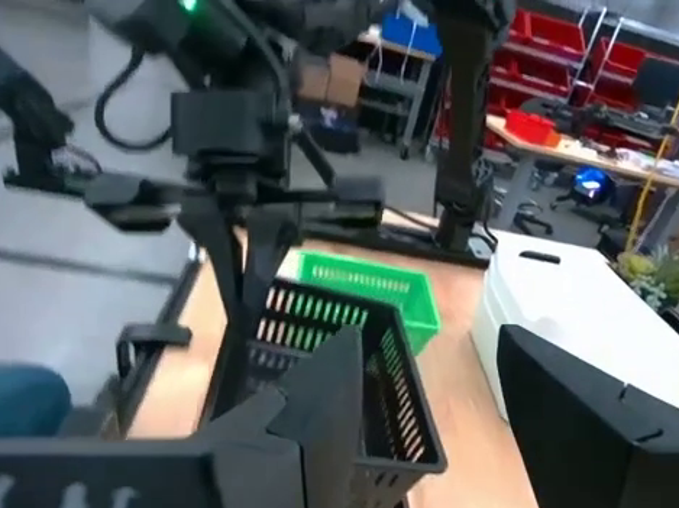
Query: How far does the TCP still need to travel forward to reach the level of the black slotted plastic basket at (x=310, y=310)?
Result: 28.0 cm
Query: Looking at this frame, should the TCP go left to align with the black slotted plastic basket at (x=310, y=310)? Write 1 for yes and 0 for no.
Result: 1
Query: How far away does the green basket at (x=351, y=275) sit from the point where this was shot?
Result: 55.2 cm
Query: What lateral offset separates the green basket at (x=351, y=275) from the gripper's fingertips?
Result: left 5.0 cm
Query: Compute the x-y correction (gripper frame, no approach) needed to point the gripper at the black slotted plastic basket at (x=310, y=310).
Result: left 7.7 cm / down 13.1 cm
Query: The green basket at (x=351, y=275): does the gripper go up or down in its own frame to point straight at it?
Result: down
